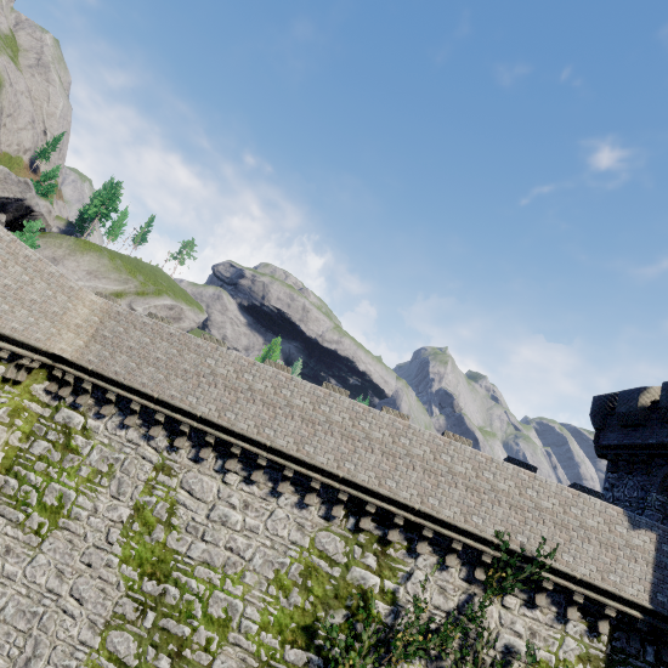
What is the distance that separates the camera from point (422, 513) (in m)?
13.1

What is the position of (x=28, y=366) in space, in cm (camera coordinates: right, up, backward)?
(-1070, -112, -1305)

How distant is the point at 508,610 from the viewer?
508 inches

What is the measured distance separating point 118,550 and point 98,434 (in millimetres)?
3950

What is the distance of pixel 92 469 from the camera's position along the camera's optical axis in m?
13.3

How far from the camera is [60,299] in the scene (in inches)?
512

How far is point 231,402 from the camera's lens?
13775 millimetres

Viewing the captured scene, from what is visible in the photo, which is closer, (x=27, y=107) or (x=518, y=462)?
(x=518, y=462)

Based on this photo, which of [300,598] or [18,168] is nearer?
[300,598]

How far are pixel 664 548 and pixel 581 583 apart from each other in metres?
3.10

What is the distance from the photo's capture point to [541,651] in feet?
41.4

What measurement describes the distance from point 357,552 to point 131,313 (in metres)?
11.8

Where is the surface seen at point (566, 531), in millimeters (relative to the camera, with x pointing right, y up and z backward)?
(7596, -6491, -13251)

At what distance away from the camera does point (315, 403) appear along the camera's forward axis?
14.0 meters

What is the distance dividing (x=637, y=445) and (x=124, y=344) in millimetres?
23047

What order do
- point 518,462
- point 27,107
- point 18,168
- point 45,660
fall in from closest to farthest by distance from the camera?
point 45,660, point 518,462, point 18,168, point 27,107

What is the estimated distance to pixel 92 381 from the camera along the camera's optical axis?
1376 centimetres

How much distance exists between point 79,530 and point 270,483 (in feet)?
21.4

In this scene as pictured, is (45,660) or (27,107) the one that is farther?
(27,107)

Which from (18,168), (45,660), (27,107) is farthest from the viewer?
(27,107)

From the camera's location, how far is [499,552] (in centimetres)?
1306

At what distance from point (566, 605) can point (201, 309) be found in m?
61.5

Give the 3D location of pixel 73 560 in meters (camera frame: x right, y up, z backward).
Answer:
(-8.61, -7.45, -12.44)
